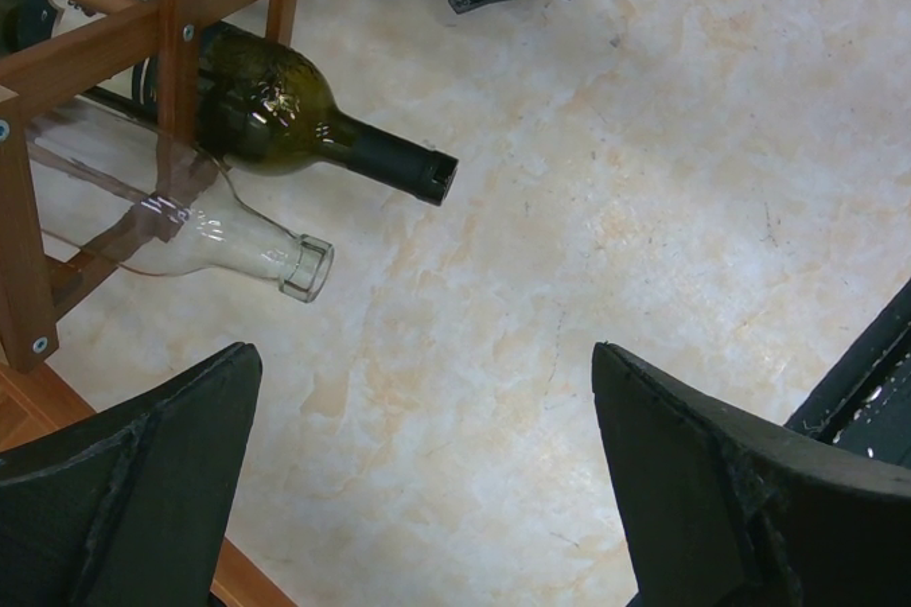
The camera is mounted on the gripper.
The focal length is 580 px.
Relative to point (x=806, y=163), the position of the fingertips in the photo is lower.
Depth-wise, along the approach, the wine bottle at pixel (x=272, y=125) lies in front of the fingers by 0.188m.
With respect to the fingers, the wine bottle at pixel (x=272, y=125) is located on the left.
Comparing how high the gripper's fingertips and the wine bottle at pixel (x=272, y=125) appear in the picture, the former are lower.
